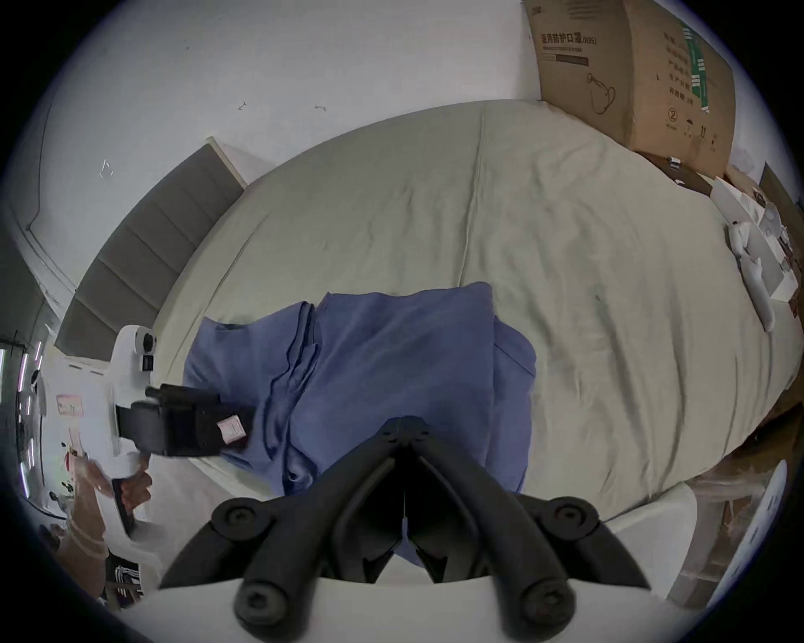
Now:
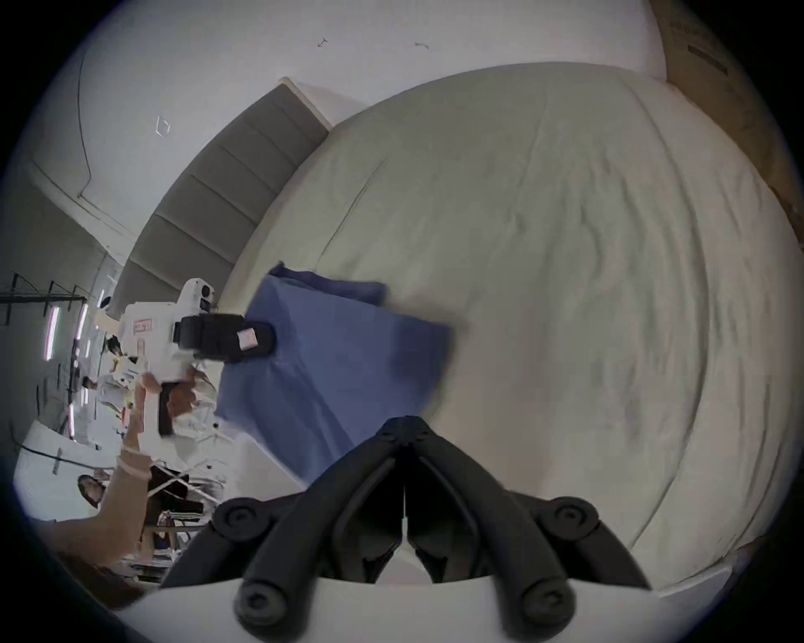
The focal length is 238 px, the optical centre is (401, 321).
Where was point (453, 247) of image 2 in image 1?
[286, 268]
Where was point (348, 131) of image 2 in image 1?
[256, 189]
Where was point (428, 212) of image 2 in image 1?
[279, 249]
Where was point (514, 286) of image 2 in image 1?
[312, 282]
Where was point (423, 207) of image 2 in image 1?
[278, 246]
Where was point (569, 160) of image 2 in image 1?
[379, 190]
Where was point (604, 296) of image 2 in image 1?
[368, 271]
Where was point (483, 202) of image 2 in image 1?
[311, 235]
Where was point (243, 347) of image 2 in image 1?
moved
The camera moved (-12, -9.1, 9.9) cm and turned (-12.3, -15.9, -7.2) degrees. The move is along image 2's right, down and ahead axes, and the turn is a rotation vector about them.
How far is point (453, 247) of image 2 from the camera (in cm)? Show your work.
Same point in image 1: (286, 268)
Lens distortion: too large to triangulate
Depth by eye ≈ 23.7 cm
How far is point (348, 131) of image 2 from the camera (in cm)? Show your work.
Same point in image 1: (256, 189)
Lens distortion: too large to triangulate
Depth by eye ≈ 66.2 cm
